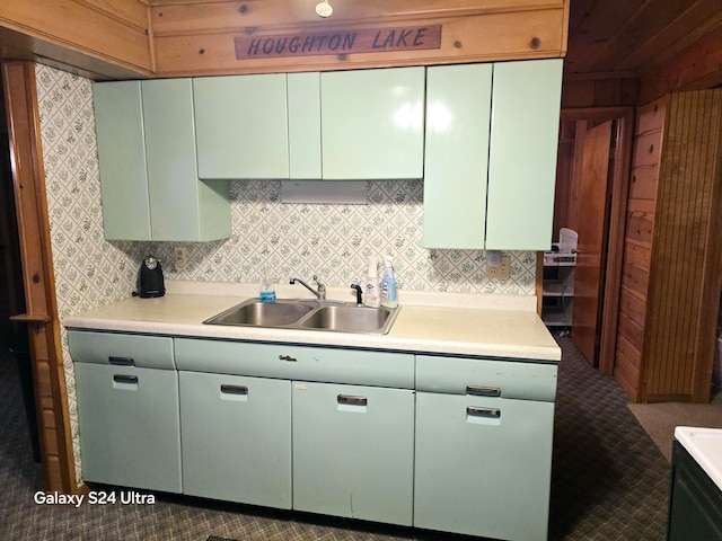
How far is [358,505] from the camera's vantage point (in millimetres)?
2014

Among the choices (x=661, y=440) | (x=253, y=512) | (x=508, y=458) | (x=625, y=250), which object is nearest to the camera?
(x=508, y=458)

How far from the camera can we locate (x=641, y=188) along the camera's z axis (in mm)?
3291

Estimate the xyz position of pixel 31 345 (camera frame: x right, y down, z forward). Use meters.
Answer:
(-1.48, 0.34, 2.12)

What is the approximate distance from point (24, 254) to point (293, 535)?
1677 millimetres

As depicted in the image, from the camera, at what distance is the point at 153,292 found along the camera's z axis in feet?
8.48

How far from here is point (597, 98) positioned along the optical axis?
137 inches

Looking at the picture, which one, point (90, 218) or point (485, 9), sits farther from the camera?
point (90, 218)

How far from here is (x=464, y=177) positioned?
2025 millimetres

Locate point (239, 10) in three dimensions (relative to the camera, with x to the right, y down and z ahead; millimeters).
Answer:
(-536, -1150, 2086)

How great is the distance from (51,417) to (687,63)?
151 inches

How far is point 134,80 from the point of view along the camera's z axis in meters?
2.25

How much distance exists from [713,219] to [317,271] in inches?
99.9

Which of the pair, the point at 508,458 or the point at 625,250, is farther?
the point at 625,250

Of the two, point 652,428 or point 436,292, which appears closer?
point 436,292

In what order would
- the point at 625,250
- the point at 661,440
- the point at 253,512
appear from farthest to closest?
the point at 625,250, the point at 661,440, the point at 253,512

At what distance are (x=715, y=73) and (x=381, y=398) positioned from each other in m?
2.42

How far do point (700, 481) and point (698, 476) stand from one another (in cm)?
1

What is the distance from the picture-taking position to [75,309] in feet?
7.29

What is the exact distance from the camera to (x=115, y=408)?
2.19 meters

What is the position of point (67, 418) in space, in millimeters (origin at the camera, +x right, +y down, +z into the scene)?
(-1365, 689, 2191)

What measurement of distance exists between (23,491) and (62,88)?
1933mm

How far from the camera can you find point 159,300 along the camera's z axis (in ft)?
8.31
